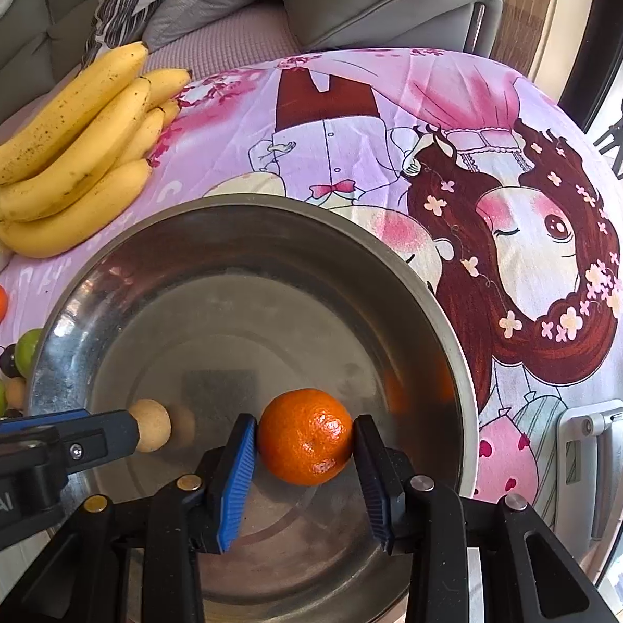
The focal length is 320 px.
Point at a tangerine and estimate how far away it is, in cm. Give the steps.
Location: (305, 430)
Edge pixels: (304, 388), (304, 485)
Apparent span = 485 - 388 = 97 px
Real span ≈ 3.6 cm
Depth = focal length * real span / apparent span = 320 * 3.6 / 97 = 11.9 cm
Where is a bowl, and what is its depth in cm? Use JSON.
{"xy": [227, 303], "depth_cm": 17.0}
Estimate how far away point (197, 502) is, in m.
0.07
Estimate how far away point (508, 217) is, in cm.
15.2
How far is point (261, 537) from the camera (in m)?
0.14
